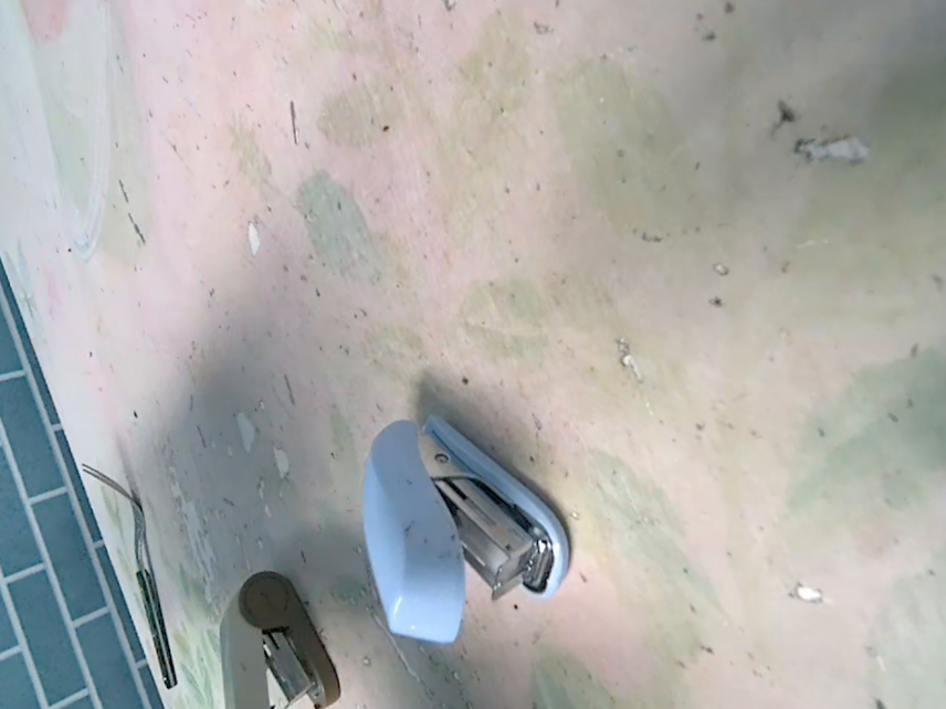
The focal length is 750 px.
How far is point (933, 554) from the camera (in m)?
0.127
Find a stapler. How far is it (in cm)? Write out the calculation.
Pixel: (451, 509)
Edges: (367, 549), (536, 494)
Apparent size = sqrt((536 - 367)^2 + (549 - 494)^2) = 178 px
Real size ≈ 4.6 cm
Depth = focal length * real size / apparent size = 750 * 4.6 / 178 = 19.4 cm
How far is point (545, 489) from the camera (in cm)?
20.0
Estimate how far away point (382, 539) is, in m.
0.189
